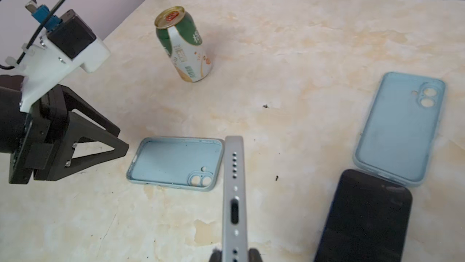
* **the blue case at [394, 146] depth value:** 29.6 cm
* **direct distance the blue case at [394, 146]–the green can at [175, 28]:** 34.1 cm
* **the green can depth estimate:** 38.2 cm
